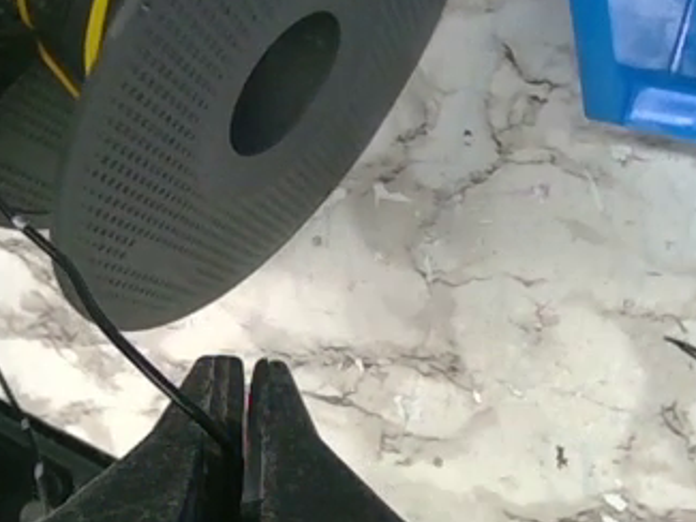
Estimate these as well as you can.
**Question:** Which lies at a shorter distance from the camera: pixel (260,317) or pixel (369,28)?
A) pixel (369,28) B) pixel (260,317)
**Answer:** A) pixel (369,28)

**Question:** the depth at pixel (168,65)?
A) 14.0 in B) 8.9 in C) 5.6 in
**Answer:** B) 8.9 in

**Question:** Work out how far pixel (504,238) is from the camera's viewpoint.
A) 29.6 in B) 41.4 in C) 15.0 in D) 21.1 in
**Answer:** C) 15.0 in

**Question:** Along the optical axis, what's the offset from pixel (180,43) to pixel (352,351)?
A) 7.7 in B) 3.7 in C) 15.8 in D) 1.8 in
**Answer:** A) 7.7 in

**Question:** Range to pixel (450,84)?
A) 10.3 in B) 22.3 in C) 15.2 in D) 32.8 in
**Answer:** C) 15.2 in

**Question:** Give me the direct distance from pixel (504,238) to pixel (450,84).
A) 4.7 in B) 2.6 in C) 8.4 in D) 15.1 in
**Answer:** B) 2.6 in

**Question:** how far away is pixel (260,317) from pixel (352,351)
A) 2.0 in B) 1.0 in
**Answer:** A) 2.0 in

